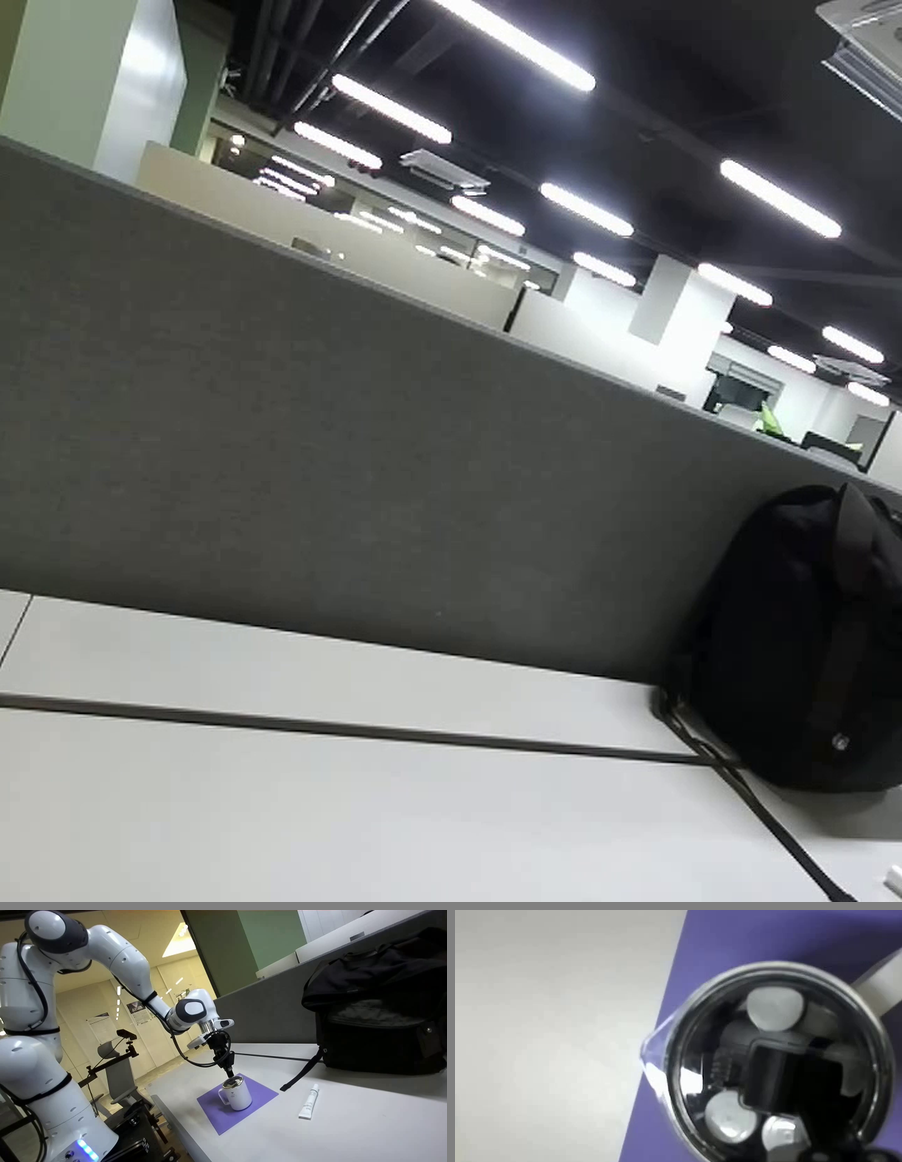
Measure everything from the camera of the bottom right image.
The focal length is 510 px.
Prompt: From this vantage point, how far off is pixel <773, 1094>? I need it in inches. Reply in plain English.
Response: I'd say 6.9 in.

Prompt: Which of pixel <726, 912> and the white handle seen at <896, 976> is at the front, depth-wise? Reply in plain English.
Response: The white handle seen at <896, 976>, I think.

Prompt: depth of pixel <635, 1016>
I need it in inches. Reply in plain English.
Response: The camera is 11.9 in from pixel <635, 1016>.

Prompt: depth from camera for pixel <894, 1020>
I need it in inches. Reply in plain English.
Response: About 10.2 in.

